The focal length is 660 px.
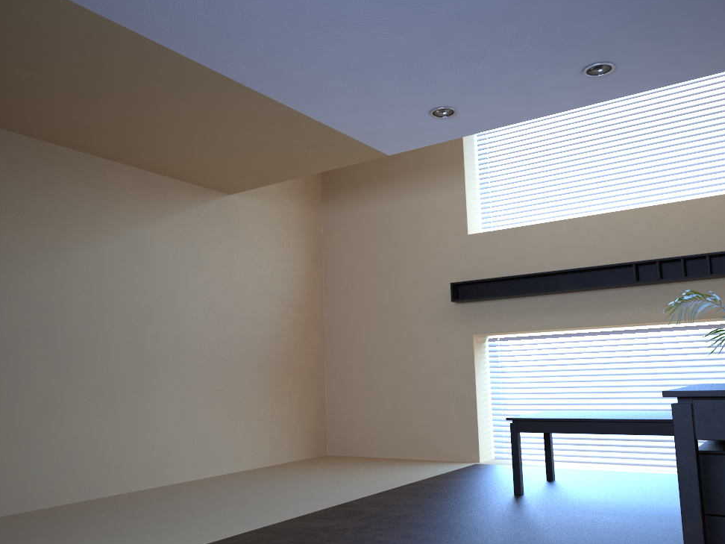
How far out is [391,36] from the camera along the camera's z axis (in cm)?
409

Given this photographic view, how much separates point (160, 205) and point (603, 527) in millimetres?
4866

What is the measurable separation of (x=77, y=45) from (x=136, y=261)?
8.44 ft

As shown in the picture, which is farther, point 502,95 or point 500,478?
point 500,478

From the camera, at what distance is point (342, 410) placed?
8253mm

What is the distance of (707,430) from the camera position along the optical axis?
2.05 m

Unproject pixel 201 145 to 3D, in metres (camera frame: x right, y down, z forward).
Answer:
(-1.42, -1.11, 5.85)

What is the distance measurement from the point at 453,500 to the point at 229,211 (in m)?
4.01

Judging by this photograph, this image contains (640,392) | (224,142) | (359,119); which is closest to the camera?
(359,119)

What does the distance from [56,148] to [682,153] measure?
5.95 meters

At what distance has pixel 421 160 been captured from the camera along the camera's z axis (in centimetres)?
802

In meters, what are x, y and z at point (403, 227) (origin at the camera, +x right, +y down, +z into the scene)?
(0.50, -0.54, 8.05)

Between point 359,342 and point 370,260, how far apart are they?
1.04 meters

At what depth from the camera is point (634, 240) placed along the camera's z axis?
21.4ft

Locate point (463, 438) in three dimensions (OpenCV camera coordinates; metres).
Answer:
(1.12, 1.85, 7.30)

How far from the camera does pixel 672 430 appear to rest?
15.2 ft

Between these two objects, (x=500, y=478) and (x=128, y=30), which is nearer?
(x=128, y=30)

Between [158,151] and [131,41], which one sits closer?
[131,41]

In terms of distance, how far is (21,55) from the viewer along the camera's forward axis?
4.19 meters

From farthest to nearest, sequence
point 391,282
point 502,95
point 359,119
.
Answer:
point 391,282
point 359,119
point 502,95

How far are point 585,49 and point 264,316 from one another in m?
4.64

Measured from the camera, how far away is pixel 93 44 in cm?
408

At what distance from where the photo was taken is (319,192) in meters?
8.82
